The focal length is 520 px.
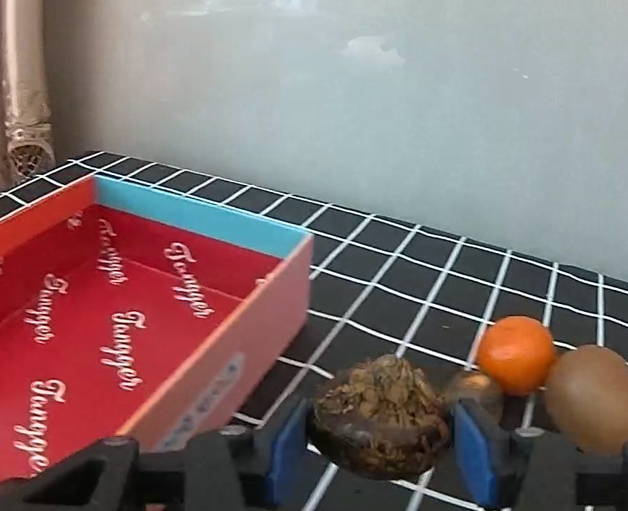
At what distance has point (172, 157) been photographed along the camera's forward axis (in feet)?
1.878

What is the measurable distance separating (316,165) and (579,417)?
1.148 ft

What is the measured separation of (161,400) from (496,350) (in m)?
0.164

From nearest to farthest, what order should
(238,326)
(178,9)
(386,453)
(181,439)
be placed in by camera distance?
(386,453)
(181,439)
(238,326)
(178,9)

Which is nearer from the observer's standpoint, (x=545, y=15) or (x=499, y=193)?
(x=545, y=15)

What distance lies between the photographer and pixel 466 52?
1.297 ft

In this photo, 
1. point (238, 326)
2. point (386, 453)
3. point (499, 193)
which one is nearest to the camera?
point (386, 453)

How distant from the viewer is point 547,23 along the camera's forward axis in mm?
355

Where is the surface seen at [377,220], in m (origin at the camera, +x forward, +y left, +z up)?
(0.439, -0.053, 0.030)

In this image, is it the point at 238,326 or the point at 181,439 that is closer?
the point at 181,439

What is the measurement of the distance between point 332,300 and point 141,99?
14.70 inches

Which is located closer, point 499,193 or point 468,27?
point 468,27

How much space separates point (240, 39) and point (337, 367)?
0.348 metres

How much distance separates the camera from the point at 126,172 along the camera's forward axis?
49.9 cm

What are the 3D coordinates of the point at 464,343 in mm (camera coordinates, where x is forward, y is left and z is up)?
(300, -89, -52)

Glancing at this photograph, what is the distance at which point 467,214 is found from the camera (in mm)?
449

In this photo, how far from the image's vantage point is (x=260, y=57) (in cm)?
47.9

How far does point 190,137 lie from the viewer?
1.813ft

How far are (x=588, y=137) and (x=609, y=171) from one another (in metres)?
0.034

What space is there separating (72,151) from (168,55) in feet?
0.715

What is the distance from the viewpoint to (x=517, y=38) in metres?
0.371

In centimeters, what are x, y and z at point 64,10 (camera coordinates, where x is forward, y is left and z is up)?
(56.2, 32.3, 30.8)

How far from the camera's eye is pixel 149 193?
0.323m
